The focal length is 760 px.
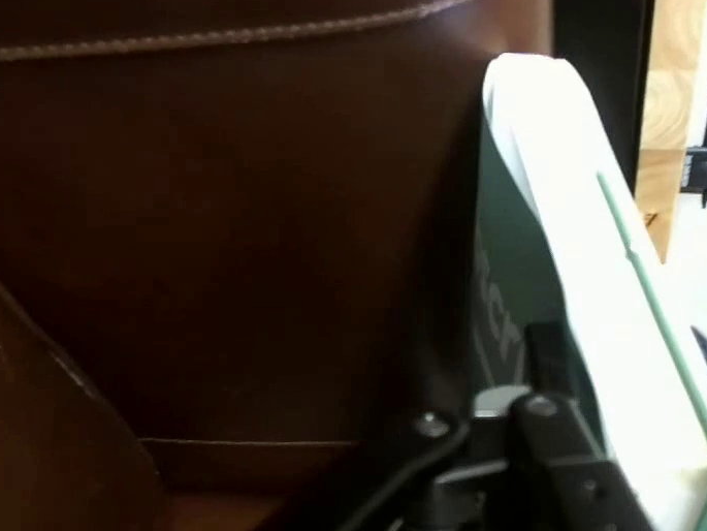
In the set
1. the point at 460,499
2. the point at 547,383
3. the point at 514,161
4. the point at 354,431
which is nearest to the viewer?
the point at 460,499

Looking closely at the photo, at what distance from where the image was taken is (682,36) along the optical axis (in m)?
0.407

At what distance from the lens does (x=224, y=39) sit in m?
0.228

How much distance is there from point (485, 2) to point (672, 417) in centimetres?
14.0

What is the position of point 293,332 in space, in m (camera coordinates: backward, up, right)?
(-0.356, -0.031, -0.026)

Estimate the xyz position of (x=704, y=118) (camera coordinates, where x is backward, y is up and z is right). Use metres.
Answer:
(-0.475, 0.098, 0.231)

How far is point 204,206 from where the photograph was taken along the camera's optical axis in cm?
28.9

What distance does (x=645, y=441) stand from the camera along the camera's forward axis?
12.5cm

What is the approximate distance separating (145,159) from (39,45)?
48 millimetres

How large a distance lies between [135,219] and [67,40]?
0.079 m

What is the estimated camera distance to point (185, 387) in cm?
40.6

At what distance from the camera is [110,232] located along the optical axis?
30.6cm

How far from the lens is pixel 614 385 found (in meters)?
0.136

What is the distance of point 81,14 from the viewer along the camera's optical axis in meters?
0.227

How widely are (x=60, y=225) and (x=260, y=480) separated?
0.831 feet

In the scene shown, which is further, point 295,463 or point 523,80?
point 295,463

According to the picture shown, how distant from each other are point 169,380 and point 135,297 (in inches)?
2.97

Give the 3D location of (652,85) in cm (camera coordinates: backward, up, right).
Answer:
(-43.5, 10.9, 17.9)

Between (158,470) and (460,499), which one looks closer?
(460,499)

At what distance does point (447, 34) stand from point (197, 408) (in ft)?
0.884

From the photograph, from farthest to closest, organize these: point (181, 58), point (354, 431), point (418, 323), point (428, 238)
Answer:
point (354, 431)
point (418, 323)
point (428, 238)
point (181, 58)

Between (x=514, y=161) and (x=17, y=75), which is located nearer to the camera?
(x=514, y=161)

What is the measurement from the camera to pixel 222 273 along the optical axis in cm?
32.1
